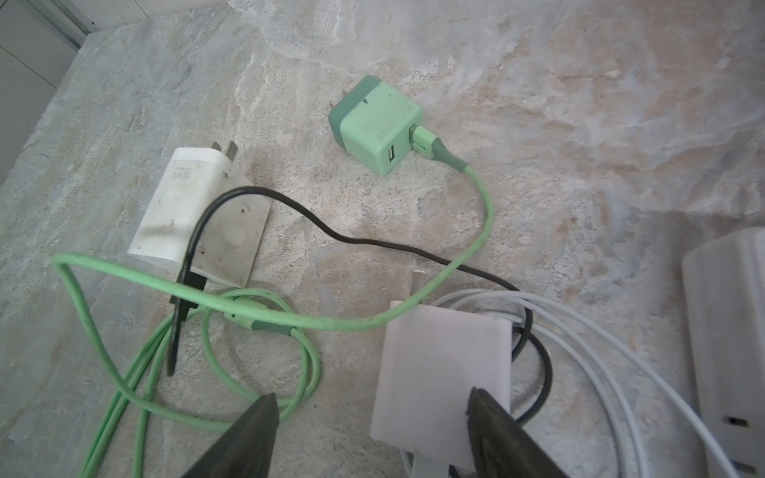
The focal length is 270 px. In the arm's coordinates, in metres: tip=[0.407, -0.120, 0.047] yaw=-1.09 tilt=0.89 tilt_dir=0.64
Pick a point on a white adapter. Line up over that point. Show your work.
White adapter: pixel (442, 363)
Going straight down, the gripper lands at: (372, 406)
Gap right in the picture ≈ 0.028 m
Gap up in the picture ≈ 0.015 m
Picture right, in the arm's axes = (cos(yaw), sin(yaw)) = (cos(-1.09), sin(-1.09)) = (0.462, -0.887)
Picture up, in the arm's axes = (-sin(yaw), cos(yaw)) = (0.887, 0.462)
Move = gap right * picture right + gap up * picture up = 0.028 * (0.462, -0.887) + 0.015 * (0.887, 0.462) = (0.026, -0.018) m
Target = tip + move = (0.407, -0.120) + (0.026, -0.018) = (0.433, -0.138) m
Distance to move = sqrt(0.026^2 + (-0.018)^2) = 0.032 m
Lined up to begin with (within 0.02 m)? 0.032 >= 0.02, so no
